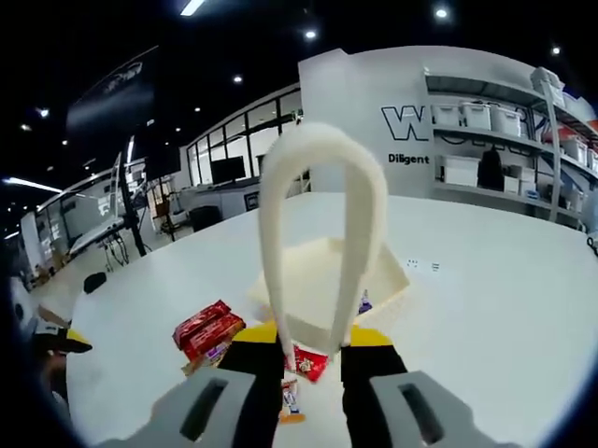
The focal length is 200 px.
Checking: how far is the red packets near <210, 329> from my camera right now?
~0.196 m.
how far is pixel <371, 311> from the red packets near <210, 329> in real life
~0.188 m.
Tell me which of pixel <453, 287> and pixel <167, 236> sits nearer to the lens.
Pixel <453, 287>.
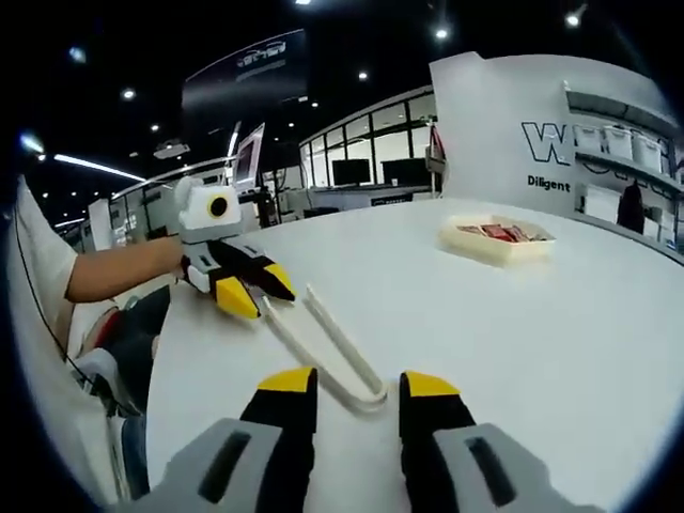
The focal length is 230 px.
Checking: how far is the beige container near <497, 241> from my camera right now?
~0.257 m.
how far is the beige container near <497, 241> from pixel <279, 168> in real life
~2.584 m.
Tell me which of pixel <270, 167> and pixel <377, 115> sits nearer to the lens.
Pixel <270, 167>.
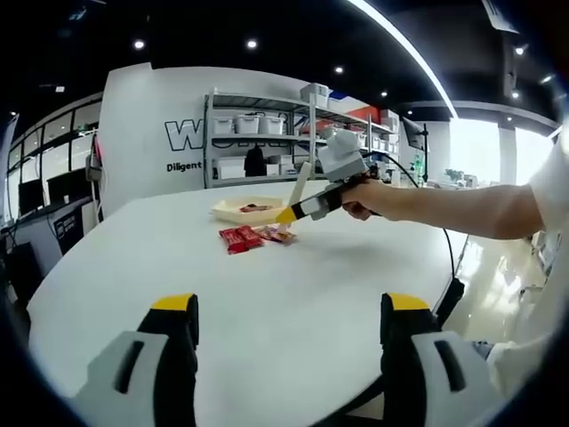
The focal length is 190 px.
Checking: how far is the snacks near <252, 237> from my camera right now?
~0.367 m.
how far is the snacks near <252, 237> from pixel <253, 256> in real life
~0.051 m.
